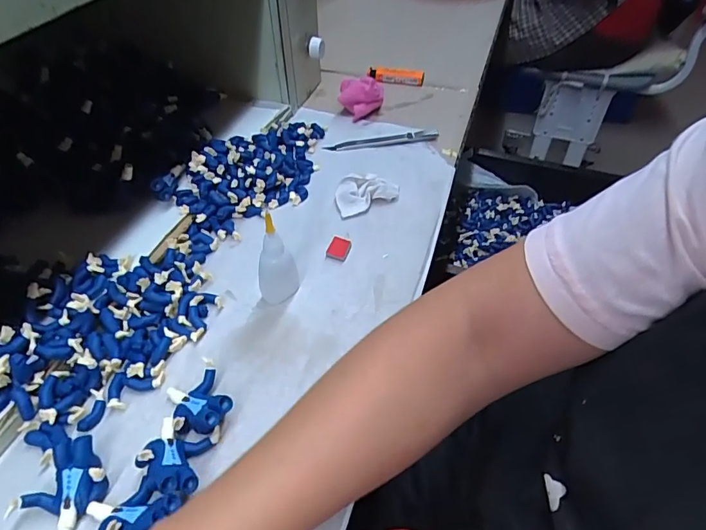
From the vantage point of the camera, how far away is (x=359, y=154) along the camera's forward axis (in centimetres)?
54.8

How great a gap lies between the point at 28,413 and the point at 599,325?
35.6 centimetres

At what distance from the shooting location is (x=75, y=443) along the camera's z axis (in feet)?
0.961

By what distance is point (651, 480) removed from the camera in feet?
0.687

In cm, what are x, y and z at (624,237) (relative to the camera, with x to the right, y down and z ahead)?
(13.2, -1.3, 22.9)

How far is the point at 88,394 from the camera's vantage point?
0.339 metres

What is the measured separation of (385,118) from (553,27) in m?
0.722

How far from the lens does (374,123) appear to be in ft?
1.927

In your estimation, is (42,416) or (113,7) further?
(113,7)

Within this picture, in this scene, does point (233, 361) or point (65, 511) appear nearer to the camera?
point (65, 511)

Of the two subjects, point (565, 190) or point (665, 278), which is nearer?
point (665, 278)

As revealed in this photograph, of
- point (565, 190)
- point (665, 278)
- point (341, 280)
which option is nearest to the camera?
point (665, 278)

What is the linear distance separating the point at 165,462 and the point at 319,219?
0.844ft

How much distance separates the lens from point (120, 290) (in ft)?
1.239

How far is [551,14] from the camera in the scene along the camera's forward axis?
1.075m

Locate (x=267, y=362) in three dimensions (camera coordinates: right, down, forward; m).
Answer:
(-0.066, 0.075, 0.363)

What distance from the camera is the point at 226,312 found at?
392 millimetres

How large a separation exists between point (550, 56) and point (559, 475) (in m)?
1.120

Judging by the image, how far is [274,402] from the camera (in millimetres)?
343

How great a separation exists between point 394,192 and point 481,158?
380 mm

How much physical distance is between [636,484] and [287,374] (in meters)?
0.229

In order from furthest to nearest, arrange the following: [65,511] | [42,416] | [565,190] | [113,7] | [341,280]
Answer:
[565,190]
[113,7]
[341,280]
[42,416]
[65,511]

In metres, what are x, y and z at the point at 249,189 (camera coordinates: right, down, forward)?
(-0.105, -0.077, 0.480)
